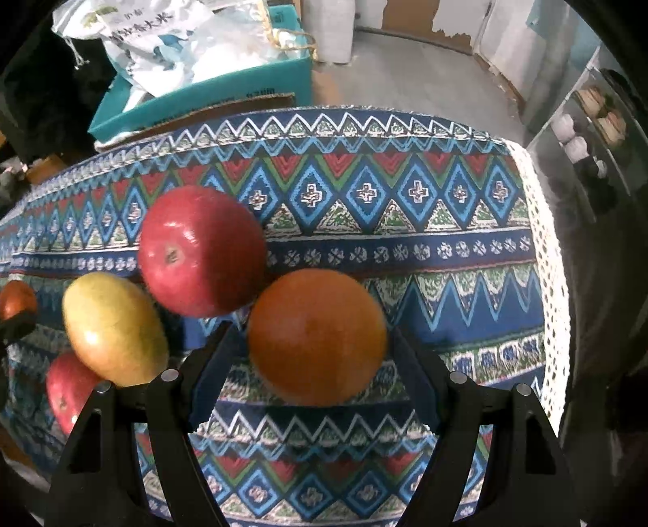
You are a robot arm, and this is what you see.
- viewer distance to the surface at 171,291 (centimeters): 10.4
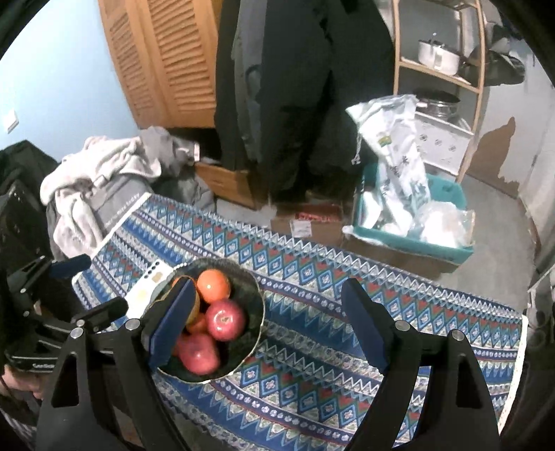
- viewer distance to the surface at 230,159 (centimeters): 68.6
